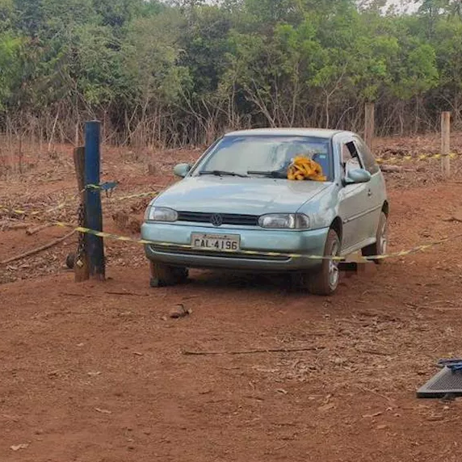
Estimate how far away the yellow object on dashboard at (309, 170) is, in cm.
943.0
